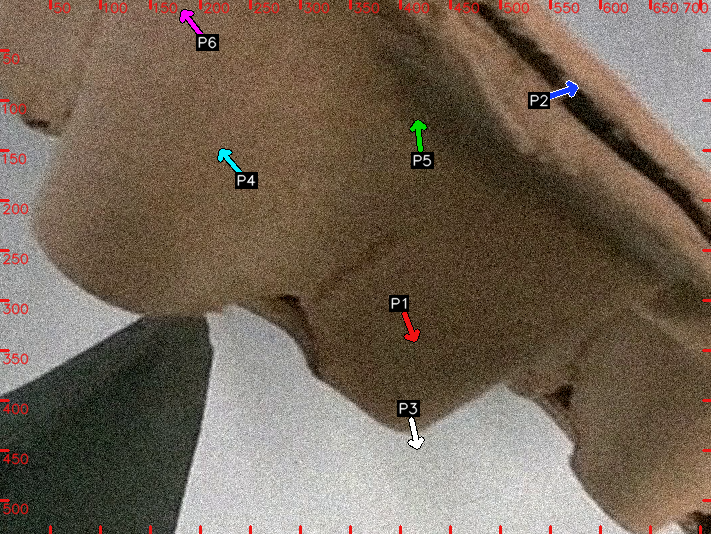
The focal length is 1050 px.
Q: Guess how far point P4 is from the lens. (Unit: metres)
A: 0.119 m
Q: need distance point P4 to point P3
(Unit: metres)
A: 0.148 m
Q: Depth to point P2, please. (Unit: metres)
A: 0.114 m
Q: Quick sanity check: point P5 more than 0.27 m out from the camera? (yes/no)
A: no
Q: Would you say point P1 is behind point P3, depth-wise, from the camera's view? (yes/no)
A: no
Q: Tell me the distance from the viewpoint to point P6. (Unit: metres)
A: 0.112 m
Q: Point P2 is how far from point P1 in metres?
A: 0.042 m
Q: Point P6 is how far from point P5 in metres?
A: 0.028 m
